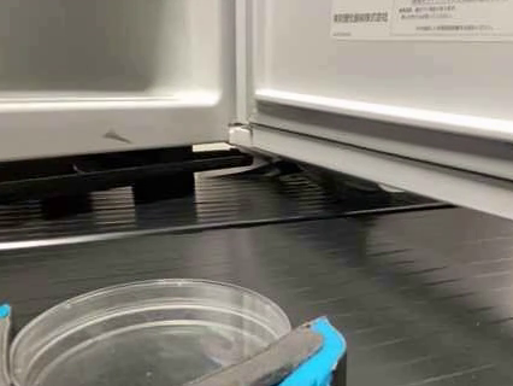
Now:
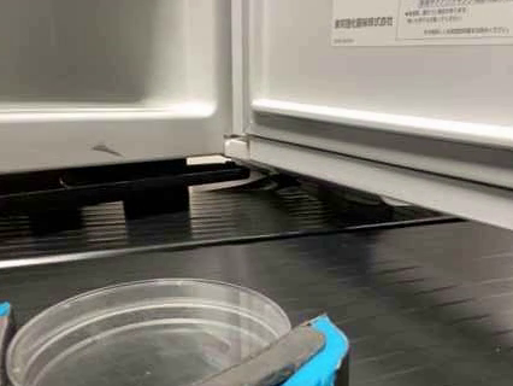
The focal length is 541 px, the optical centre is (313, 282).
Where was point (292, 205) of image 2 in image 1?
[293, 191]
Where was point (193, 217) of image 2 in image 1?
[198, 202]
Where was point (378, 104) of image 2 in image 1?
[374, 95]
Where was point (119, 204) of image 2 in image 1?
[128, 189]
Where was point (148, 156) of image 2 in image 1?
[156, 143]
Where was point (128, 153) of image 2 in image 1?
[137, 141]
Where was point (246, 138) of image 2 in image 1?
[249, 126]
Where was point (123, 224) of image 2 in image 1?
[132, 208]
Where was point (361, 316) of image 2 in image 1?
[355, 294]
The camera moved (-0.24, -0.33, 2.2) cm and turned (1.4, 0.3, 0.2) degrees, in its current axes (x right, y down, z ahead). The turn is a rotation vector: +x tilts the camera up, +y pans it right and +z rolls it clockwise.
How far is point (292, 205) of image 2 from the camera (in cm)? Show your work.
Match in image 1: (293, 191)
Lens distortion: small
Corrected for the turn = (293, 191) rotated by (-1.4, -0.3, -0.2) degrees = (290, 205)
Parallax in x = 290 − 292 = -2 px, too small to triangulate
Depth by eye ≈ 45.5 cm
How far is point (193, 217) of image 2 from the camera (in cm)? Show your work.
Match in image 1: (198, 202)
Lens distortion: small
Corrected for the turn = (198, 202) rotated by (-1.4, -0.3, -0.2) degrees = (195, 216)
Parallax in x = 195 − 193 = 2 px, too small to triangulate
Depth by eye ≈ 41.5 cm
